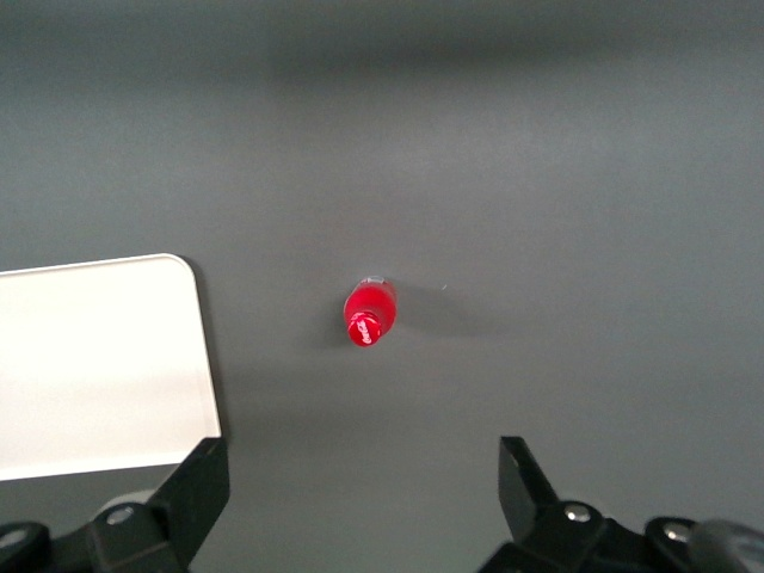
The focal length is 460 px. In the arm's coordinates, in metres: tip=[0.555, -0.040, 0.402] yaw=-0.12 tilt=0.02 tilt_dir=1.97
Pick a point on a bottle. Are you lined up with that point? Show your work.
Bottle: pixel (370, 305)
Spot straight below the gripper: (380, 315)
Error right in the picture ≈ -0.009 m
Error up in the picture ≈ 0.008 m
Picture right, in the arm's axes = (cos(yaw), sin(yaw)) = (cos(-0.12), sin(-0.12)) = (0.993, -0.120)
Picture up, in the arm's axes = (-sin(yaw), cos(yaw)) = (0.120, 0.993)
Move = error right * picture right + error up * picture up = -0.009 * (0.993, -0.120) + 0.008 * (0.120, 0.993) = (-0.008, 0.009) m
New position = tip + move = (0.555, -0.040) + (-0.008, 0.009) = (0.547, -0.031) m
Length of the move = sqrt((-0.008)^2 + 0.009^2) = 0.012 m
Lined up (within 0.02 m)? 0.012 < 0.02, so yes
